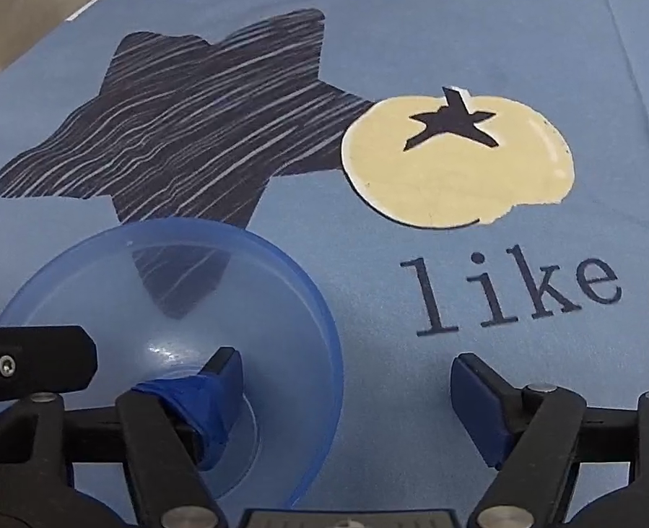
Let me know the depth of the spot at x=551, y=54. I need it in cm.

~28.8 centimeters

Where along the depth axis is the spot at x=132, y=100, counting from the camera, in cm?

~27.6 centimeters

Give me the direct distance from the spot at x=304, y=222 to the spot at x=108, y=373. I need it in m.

~0.100 meters

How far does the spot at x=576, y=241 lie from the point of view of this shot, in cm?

~19.9 centimeters

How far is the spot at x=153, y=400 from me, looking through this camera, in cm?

~9.4 centimeters

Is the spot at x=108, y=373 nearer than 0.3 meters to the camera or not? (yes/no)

yes

